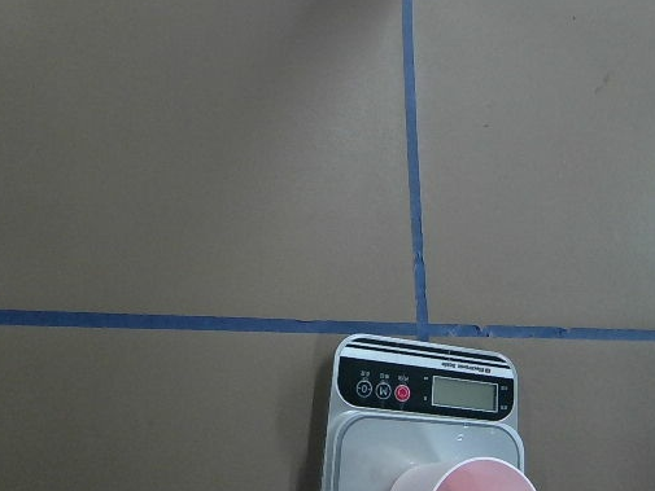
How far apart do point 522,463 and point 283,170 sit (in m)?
0.28

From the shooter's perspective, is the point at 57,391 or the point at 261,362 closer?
the point at 57,391

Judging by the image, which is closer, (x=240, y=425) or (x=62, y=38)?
(x=240, y=425)

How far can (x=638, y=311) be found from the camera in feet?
1.75

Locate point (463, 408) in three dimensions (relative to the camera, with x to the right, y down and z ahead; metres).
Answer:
(0.102, 0.122, 0.448)

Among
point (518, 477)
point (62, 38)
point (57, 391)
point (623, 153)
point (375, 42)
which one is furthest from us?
point (623, 153)

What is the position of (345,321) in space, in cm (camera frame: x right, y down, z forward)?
(1.4, 5.8, 46.0)

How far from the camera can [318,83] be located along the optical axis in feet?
1.66

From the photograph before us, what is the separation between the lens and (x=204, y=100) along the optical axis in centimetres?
47.4

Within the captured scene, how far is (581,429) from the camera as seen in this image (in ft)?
1.60

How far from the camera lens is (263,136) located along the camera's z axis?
480 millimetres

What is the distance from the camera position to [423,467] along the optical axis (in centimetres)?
39.4

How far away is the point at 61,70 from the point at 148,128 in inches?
2.92

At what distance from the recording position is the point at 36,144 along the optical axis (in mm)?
433

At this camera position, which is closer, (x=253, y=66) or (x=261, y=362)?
(x=261, y=362)

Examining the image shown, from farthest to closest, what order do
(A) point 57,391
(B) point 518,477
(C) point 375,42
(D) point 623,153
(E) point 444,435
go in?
1. (D) point 623,153
2. (C) point 375,42
3. (E) point 444,435
4. (A) point 57,391
5. (B) point 518,477

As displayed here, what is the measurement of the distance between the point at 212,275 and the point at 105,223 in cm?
8.2

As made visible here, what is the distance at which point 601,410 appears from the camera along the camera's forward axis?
49.8 centimetres

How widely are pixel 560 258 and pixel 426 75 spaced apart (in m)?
0.20

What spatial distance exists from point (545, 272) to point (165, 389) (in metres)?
0.32

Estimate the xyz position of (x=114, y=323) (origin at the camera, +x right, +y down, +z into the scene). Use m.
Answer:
(-0.144, 0.053, 0.417)

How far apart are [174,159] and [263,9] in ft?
0.51

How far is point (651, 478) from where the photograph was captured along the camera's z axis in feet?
1.62
